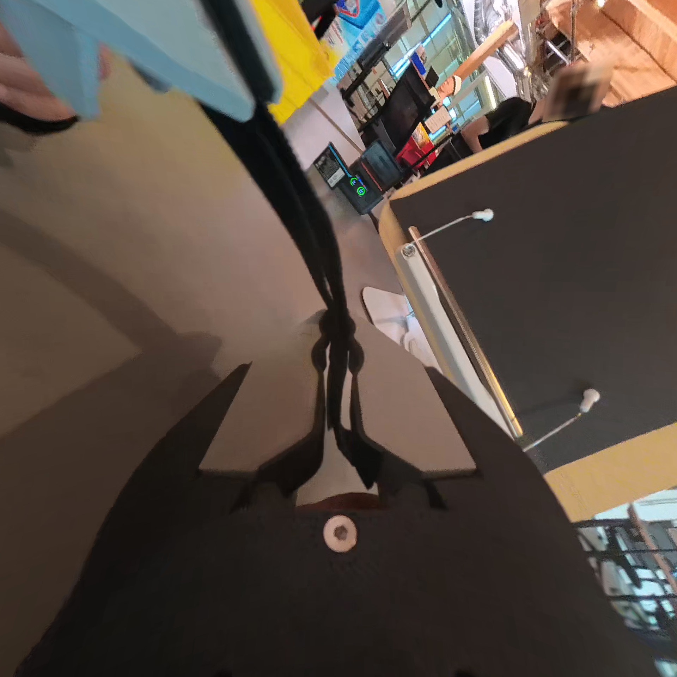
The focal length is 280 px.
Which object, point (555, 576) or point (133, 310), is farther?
point (133, 310)

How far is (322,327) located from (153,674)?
97 mm

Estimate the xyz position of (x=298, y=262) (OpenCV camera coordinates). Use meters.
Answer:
(-0.041, -0.078, 0.291)

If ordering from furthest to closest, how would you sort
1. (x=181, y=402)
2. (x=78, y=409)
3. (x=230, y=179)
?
(x=230, y=179) > (x=181, y=402) > (x=78, y=409)

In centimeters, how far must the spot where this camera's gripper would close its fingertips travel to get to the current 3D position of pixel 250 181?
22.1

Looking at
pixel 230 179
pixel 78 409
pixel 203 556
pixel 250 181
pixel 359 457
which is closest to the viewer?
pixel 203 556

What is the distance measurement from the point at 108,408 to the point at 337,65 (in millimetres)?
895

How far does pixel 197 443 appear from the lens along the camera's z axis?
0.069 meters

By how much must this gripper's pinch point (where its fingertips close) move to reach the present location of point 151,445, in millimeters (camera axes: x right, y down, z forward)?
(-86, 64, -21)

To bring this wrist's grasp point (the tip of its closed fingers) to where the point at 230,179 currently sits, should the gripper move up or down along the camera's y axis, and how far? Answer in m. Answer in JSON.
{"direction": "up", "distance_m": 0.135}

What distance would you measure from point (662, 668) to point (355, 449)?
3.775m

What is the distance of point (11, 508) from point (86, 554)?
0.095 feet

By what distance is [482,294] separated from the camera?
0.875ft

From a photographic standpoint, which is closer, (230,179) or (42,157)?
(42,157)

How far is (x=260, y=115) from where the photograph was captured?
76mm

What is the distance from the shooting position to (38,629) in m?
0.089

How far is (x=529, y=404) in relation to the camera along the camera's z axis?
0.248 metres

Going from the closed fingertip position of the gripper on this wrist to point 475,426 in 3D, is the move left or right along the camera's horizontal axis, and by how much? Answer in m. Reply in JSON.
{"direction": "right", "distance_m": 0.037}

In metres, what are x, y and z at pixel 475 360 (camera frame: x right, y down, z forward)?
(0.123, 0.020, 0.255)

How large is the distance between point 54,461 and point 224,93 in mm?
138

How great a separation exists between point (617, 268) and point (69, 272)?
406 mm

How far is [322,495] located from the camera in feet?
0.620

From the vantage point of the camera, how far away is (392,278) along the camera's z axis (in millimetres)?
494

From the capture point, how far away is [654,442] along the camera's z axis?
23.4 centimetres

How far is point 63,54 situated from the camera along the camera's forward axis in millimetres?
76

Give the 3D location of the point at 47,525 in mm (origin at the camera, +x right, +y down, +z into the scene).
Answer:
(-102, 65, 99)

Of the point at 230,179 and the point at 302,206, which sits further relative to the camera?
the point at 230,179
